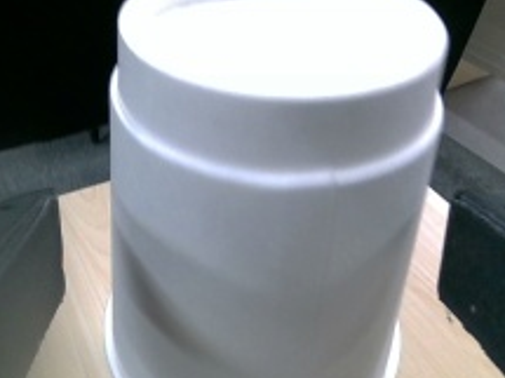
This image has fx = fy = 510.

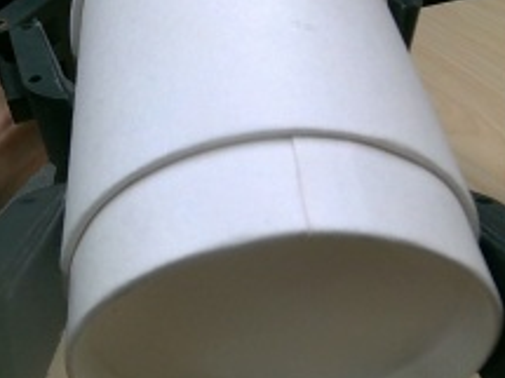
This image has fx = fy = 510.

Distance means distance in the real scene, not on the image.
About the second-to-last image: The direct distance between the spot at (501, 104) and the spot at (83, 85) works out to 148.3 cm.
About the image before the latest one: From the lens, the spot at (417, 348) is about 43.7 cm away.
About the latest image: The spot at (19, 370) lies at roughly 6.3 cm from the camera.
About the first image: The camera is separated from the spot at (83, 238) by 50.5 cm.
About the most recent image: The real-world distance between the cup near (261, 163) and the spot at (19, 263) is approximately 3.4 cm.
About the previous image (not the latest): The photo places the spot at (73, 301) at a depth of 44.8 cm.
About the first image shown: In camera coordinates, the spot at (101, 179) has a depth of 156.7 cm.
